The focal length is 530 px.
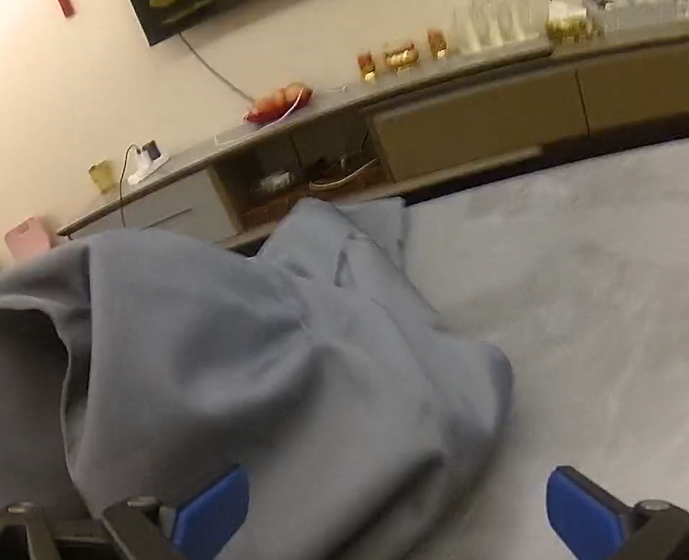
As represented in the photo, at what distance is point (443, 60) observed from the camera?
1.642 m

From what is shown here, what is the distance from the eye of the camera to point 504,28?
153.8cm

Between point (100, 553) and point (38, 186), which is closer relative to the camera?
point (100, 553)

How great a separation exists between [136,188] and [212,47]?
0.565m

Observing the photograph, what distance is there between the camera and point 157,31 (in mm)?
1692

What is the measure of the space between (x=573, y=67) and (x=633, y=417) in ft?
4.588

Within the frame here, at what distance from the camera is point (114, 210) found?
1735 mm

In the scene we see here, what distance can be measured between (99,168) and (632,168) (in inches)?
79.99

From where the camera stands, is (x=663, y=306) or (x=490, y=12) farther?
(x=490, y=12)

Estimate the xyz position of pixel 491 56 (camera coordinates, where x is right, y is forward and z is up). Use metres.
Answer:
(0.409, 1.464, 0.665)

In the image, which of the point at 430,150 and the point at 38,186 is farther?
the point at 38,186

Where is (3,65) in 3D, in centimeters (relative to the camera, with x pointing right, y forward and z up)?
(-143.2, 184.1, 95.1)

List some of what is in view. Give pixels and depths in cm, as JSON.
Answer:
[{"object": "long low cabinet", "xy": [539, 101], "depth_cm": 141.1}]

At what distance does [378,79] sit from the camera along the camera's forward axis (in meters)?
1.709

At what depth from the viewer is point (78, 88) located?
189.6 centimetres

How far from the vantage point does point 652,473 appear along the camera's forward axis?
0.663ft

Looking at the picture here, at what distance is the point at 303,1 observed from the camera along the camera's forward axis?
5.600 feet

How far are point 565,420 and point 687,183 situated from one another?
30.5cm
